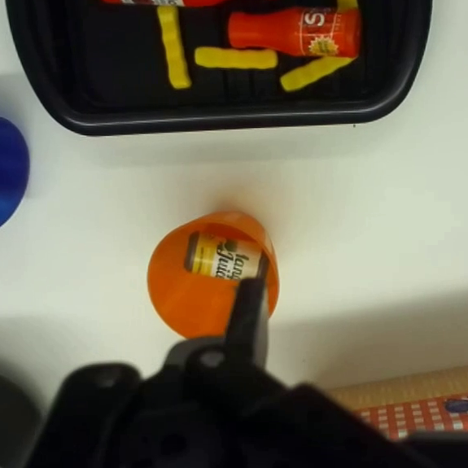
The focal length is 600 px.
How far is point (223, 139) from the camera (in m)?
0.407
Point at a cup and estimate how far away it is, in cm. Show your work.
Position in the image: (185, 294)
Edges: (151, 299), (273, 252)
Span in pixels = √((273 - 151)² + (299 - 252)²) = 131 px
Physical span ≈ 8.1 cm
Depth = focal length · physical span / span in pixels = 600 · 8.1 / 131 = 37.1 cm
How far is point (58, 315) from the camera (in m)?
0.448
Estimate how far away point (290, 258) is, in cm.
42.9
